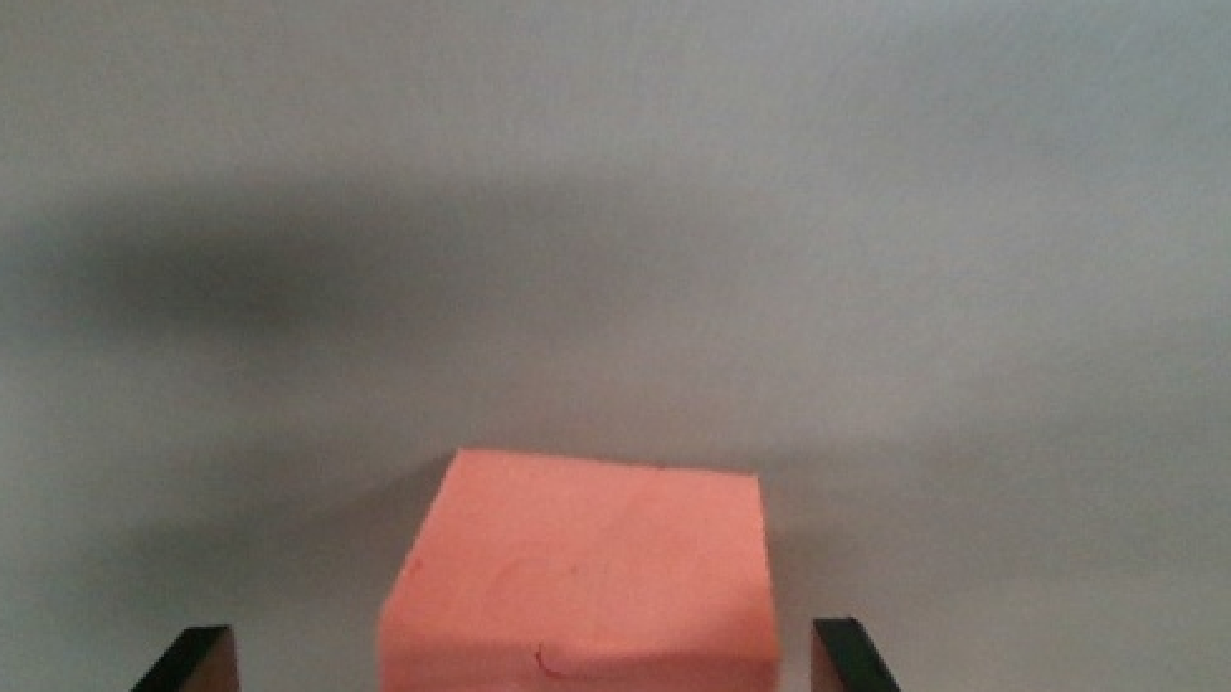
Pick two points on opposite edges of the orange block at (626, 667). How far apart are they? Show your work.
True span ≈ 5.7 cm
Edge pixels: (381, 664), (776, 670)
Span in the image = √((776 − 381)² + (670 − 664)²) = 395 px
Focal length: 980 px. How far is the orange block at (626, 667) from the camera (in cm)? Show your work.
Depth = focal length × true span / span in the image = 980 × 5.7 / 395 = 14.1 cm
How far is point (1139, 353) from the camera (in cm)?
18.7
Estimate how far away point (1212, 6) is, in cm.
16.9
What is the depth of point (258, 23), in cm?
18.1
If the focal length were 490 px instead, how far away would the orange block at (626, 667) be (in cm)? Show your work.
Depth = focal length × true span / span in the image = 490 × 5.7 / 395 = 7.1 cm
